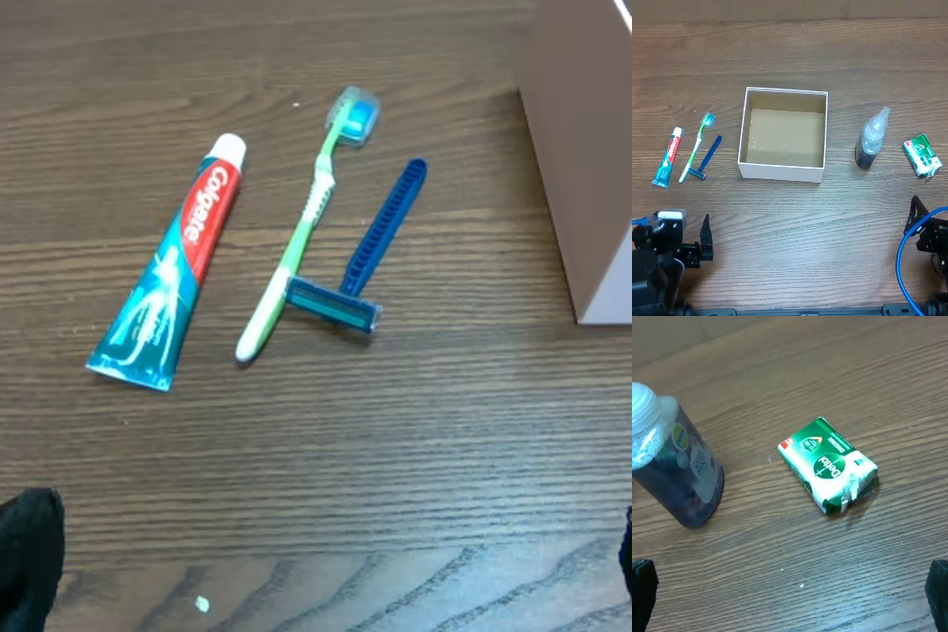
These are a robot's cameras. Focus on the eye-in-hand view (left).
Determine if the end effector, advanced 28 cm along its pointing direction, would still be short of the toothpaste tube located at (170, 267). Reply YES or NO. NO
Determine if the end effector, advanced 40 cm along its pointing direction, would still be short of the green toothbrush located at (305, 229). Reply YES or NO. NO
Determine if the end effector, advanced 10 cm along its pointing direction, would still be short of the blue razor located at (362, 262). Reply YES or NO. YES
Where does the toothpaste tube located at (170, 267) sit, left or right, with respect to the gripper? Going by the photo, left.
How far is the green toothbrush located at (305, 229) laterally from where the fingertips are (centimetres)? For the green toothbrush located at (305, 229): 2.1 cm left.
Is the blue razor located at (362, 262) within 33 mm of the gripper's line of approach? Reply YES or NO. YES
